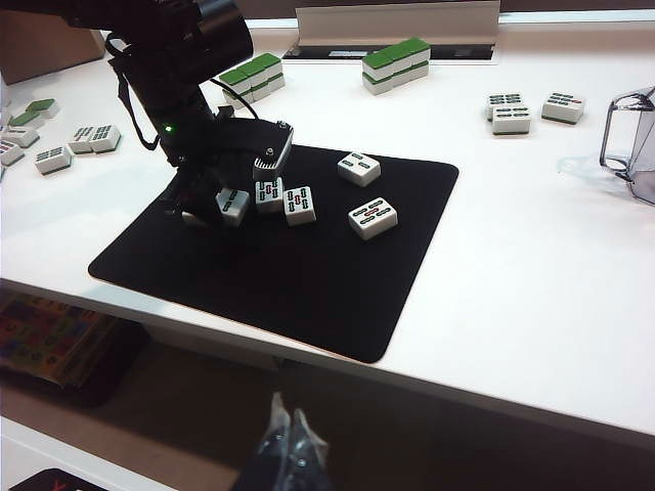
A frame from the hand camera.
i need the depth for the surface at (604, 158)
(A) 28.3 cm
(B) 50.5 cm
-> (B) 50.5 cm
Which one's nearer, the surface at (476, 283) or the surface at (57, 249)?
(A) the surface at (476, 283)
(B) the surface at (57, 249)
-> (A) the surface at (476, 283)
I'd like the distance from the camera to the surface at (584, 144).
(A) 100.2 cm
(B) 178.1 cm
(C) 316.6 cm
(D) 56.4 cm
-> (D) 56.4 cm
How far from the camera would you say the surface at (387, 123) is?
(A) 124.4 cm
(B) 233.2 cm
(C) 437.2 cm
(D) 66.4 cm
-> (D) 66.4 cm
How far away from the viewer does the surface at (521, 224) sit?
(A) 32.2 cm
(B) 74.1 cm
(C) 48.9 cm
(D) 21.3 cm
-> (C) 48.9 cm
